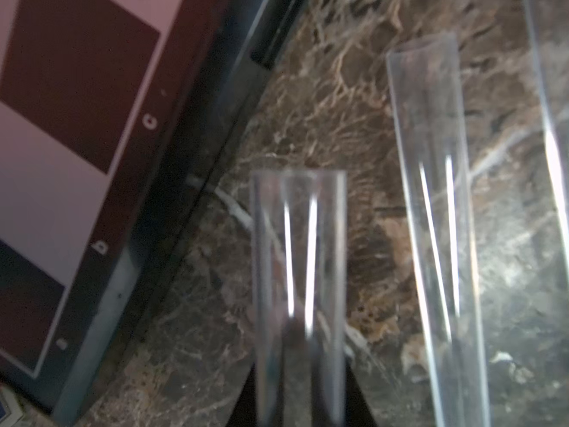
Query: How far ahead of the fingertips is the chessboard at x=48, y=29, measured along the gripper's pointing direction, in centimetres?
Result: About 0.5 cm.
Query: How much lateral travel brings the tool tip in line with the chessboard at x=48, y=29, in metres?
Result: Estimate: 0.052 m left.
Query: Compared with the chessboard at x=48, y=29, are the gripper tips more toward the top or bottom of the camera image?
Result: The gripper tips are nearer the bottom of the camera image than the chessboard at x=48, y=29.
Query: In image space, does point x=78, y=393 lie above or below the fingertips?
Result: In the camera image, point x=78, y=393 is below the fingertips.
